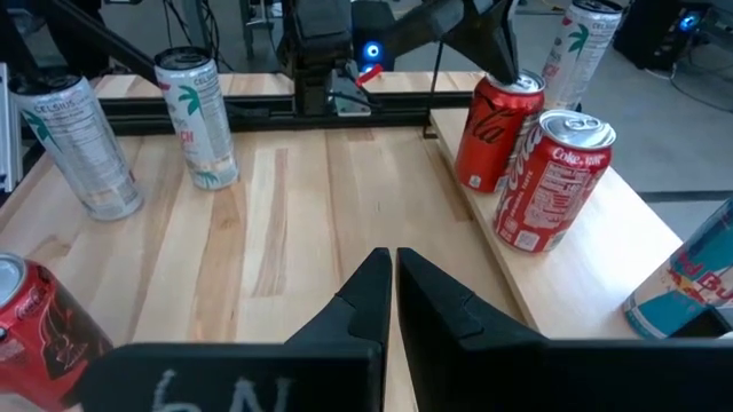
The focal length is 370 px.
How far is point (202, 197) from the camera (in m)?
0.446
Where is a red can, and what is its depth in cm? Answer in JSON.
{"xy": [564, 159], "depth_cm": 27.6}
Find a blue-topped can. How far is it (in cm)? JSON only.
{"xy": [688, 285], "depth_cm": 25.1}
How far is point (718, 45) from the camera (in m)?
2.773
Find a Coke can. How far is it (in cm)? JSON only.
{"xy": [505, 109], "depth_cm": 34.1}
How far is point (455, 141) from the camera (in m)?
0.483
